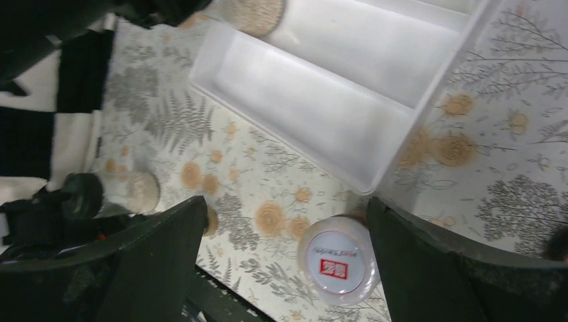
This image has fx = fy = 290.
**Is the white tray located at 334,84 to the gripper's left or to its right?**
right

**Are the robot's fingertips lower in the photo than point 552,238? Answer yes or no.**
no

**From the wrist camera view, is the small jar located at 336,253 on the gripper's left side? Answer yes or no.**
no

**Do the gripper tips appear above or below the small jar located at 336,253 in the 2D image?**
above

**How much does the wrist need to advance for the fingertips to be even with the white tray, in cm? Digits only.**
18.2

